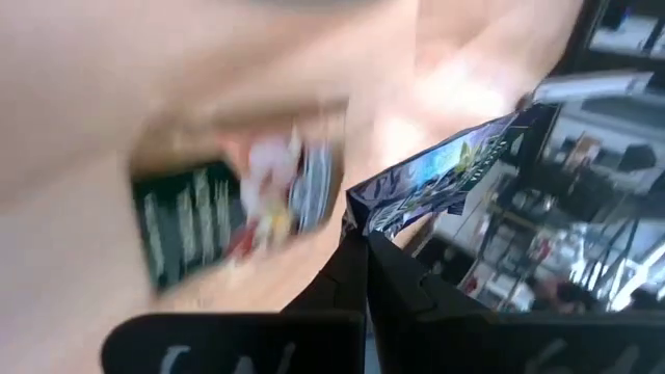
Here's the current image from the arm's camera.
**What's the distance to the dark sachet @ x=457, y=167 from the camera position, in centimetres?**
12.5 centimetres

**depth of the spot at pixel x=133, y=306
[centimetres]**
10.2 centimetres

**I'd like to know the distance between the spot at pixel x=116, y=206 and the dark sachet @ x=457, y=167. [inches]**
4.3 inches

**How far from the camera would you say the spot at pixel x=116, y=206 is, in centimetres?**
8.5 centimetres

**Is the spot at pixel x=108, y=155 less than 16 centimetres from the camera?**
yes

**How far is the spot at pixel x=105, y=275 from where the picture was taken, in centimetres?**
9.1 centimetres

